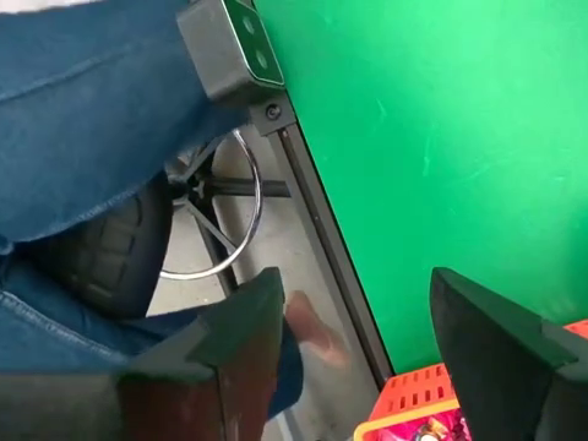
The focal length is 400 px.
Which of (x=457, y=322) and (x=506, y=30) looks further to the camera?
(x=506, y=30)

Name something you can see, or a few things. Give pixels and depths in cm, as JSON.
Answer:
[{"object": "orange tray", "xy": [424, 392], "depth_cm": 20.8}]

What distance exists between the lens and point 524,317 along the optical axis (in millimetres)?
71

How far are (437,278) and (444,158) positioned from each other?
129mm

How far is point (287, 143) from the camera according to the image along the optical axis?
9.40 inches

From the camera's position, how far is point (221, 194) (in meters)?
1.141

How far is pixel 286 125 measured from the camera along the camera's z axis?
232 millimetres

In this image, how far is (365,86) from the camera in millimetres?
220

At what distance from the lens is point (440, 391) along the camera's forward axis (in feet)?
0.672

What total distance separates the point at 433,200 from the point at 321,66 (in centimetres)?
9.8

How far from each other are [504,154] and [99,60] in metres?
0.217

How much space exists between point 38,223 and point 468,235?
24.6cm

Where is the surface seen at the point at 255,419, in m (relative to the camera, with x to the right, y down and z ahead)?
(-0.007, 0.038, 0.077)

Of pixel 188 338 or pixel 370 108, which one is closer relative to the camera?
pixel 188 338

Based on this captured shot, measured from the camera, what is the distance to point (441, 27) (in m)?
0.204

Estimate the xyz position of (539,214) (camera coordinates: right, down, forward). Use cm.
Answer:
(13.4, -0.3, 20.8)

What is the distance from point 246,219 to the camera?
117.5 cm
